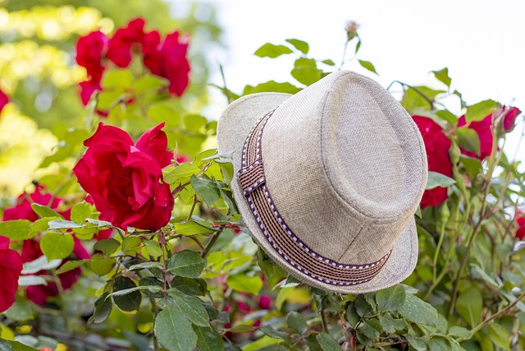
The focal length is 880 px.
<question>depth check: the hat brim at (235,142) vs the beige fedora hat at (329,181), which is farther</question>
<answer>hat brim</answer>
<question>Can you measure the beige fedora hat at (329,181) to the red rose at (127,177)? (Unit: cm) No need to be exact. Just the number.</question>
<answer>19</answer>
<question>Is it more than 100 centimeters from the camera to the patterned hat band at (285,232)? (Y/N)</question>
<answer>N</answer>
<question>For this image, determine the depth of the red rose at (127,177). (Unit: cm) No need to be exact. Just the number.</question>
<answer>85</answer>
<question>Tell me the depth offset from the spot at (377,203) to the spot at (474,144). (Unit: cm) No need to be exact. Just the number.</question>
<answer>24</answer>
